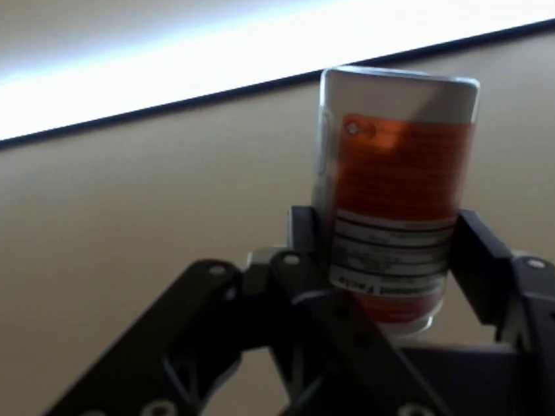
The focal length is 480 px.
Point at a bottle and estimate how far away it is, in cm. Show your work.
Pixel: (400, 171)
Edge pixels: (314, 193), (458, 210)
Apparent size = √((458 - 314)² + (210 - 193)²) = 145 px
Physical size ≈ 4.3 cm
Distance = focal length × physical size / apparent size = 480 × 4.3 / 145 = 14.2 cm
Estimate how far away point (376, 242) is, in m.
0.14
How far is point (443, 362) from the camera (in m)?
0.09
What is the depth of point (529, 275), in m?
0.12
